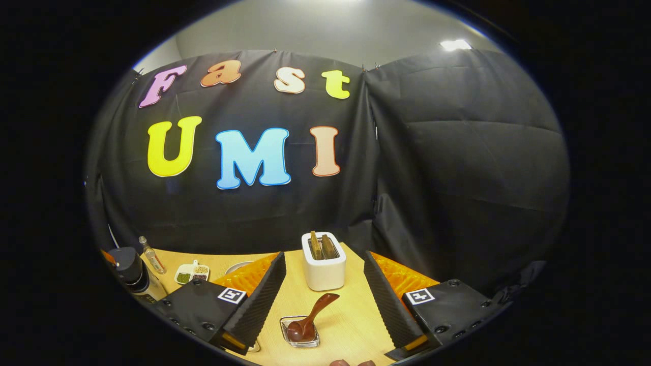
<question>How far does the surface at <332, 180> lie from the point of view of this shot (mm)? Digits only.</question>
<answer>899</answer>
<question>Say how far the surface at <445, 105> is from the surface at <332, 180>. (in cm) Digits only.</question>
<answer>78.7</answer>
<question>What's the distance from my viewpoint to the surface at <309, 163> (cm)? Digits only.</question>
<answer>82.6</answer>
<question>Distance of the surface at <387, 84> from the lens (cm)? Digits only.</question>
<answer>83.7</answer>
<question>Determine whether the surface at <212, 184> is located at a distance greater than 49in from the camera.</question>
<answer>No.</answer>
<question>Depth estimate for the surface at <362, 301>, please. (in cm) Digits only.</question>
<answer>38.2</answer>
